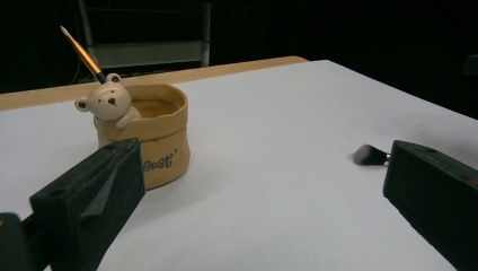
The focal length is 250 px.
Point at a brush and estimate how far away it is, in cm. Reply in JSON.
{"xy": [369, 156], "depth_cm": 29.0}
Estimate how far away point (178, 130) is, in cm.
21.2
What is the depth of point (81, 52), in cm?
20.3
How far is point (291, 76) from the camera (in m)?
0.523
